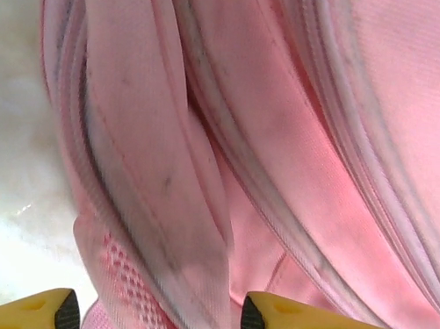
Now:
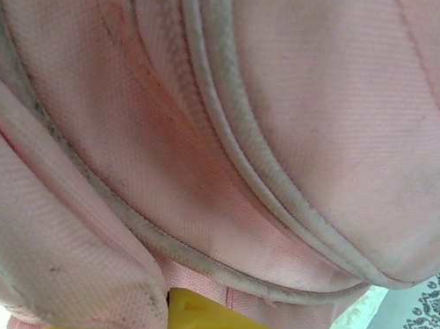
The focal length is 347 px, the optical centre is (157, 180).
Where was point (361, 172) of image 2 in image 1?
out of view
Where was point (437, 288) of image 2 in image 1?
out of view
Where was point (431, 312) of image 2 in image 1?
out of view
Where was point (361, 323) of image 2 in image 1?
out of view
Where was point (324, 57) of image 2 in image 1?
out of view
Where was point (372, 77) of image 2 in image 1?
out of view
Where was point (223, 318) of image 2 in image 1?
on the gripper
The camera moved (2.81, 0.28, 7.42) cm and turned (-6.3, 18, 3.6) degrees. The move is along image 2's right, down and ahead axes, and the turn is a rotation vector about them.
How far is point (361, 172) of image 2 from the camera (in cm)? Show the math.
Match in image 1: out of view, so can't triangulate
Depth ≈ 9.5 cm
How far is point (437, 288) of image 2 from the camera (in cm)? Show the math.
Match in image 1: out of view, so can't triangulate
Depth ≈ 65.3 cm
